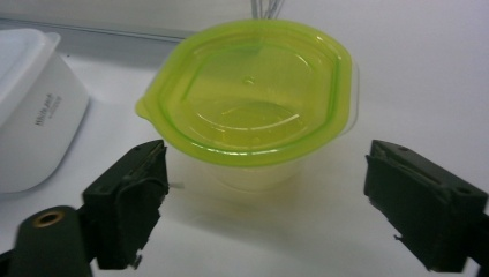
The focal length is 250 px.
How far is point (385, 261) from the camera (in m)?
0.14
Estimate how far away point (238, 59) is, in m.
0.16
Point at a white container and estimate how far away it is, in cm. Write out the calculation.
Pixel: (43, 92)
Edge pixels: (44, 34), (44, 179)
Span in pixels = 179 - 34 = 145 px
Physical span ≈ 10.9 cm
Depth = focal length · physical span / span in pixels = 250 · 10.9 / 145 = 18.8 cm
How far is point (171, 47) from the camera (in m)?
0.26
